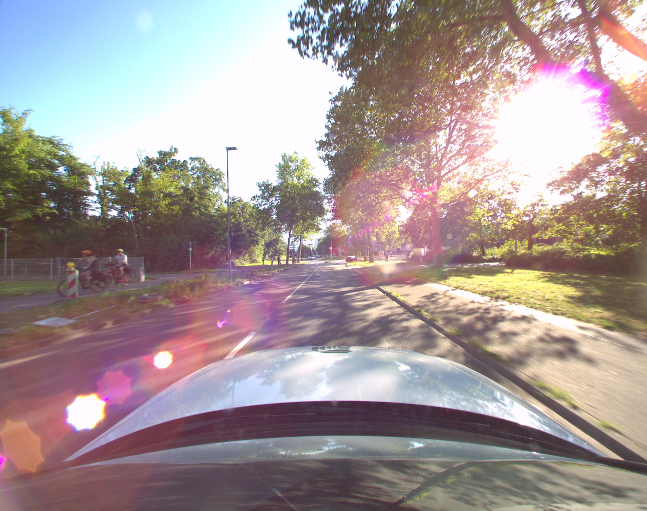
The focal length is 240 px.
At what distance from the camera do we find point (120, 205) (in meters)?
26.6

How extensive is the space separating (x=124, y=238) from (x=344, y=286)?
31.7m

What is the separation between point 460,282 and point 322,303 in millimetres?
7211

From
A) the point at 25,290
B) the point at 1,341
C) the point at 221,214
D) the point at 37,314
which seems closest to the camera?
the point at 1,341

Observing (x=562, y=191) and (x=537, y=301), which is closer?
(x=537, y=301)

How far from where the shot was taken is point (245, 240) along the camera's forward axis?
46.1m

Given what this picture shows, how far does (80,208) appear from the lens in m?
28.4

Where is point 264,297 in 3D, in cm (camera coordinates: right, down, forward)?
(-232, 157, 893)

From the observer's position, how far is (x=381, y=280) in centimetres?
1422

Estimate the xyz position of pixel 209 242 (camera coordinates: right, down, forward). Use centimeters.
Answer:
(-1605, -149, 3288)

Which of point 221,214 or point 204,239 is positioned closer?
point 204,239

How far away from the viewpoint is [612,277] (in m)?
11.6

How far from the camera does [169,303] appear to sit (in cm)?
793

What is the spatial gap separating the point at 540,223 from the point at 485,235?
9382mm

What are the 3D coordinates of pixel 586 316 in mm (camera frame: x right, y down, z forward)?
(5541, 1307, 5182)

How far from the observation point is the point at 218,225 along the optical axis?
37.7 meters

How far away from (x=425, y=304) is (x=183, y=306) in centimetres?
733

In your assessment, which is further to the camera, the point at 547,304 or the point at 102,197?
the point at 102,197

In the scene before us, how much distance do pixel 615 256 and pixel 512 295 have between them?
1215 cm

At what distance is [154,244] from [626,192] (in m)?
40.7

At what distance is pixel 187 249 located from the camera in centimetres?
2597

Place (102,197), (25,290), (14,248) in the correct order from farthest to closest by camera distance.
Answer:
1. (102,197)
2. (14,248)
3. (25,290)

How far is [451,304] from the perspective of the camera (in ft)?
22.9
